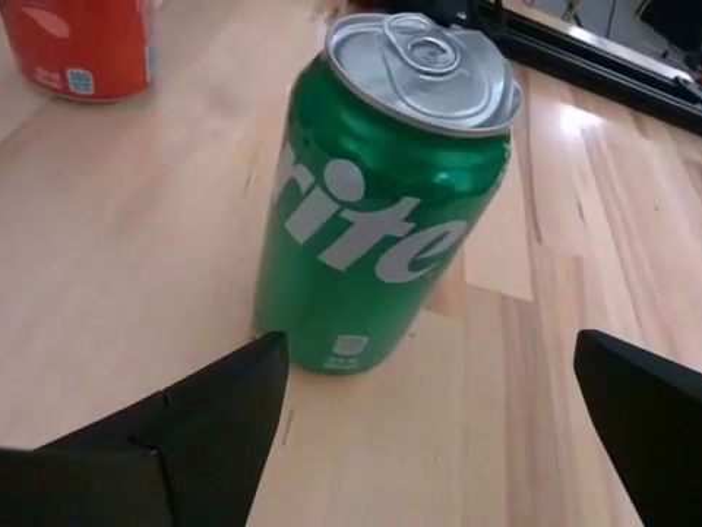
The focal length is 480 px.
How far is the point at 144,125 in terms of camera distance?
262 mm

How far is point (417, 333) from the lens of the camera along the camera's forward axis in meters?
0.222

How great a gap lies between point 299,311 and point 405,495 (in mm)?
81

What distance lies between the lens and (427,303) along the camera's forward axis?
23.5 cm

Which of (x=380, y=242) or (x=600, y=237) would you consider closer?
(x=380, y=242)

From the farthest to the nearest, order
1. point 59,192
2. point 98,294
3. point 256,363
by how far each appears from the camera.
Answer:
1. point 59,192
2. point 98,294
3. point 256,363

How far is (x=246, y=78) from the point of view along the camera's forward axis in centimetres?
31.5

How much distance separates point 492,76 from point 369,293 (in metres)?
0.070

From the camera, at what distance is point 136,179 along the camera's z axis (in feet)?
0.778

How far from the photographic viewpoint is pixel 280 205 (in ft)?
0.471

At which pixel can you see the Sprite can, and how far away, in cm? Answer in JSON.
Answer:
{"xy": [389, 192], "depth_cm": 11.5}

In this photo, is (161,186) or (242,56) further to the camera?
(242,56)

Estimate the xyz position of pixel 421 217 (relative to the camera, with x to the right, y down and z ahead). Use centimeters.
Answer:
(1.8, -1.2, 12.0)

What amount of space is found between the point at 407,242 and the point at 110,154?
18.3cm

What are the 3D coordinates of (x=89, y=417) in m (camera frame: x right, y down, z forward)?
(-0.087, 0.052, 0.166)

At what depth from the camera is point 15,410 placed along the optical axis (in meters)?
0.162

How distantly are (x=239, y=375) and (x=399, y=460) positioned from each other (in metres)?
0.120

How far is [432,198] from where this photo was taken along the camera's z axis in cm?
11.6
